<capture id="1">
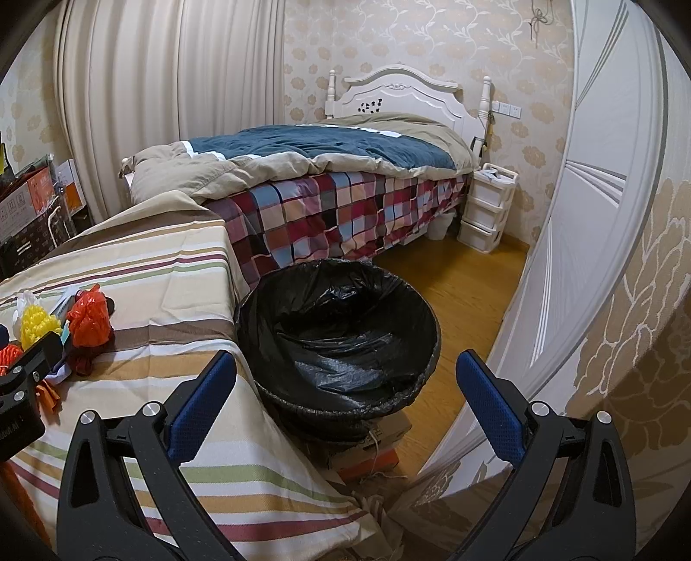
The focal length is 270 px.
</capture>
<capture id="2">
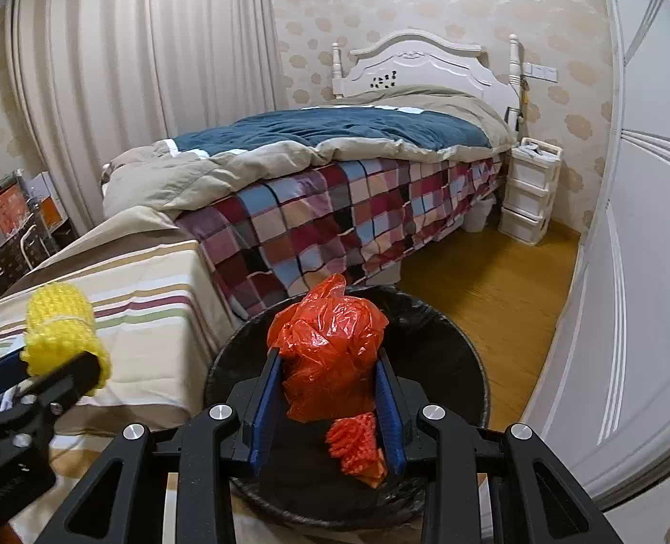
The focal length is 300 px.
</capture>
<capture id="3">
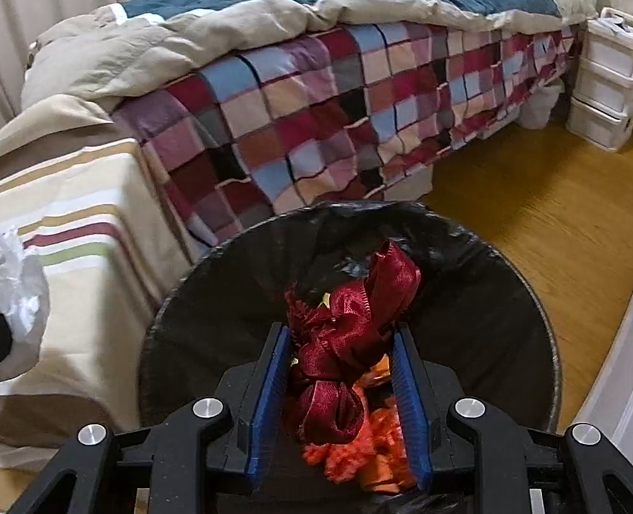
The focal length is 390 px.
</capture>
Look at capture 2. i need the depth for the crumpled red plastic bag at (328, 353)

~10cm.

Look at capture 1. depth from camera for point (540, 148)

~135cm.

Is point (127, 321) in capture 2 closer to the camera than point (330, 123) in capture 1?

Yes.

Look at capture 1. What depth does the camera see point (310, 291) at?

~43cm.

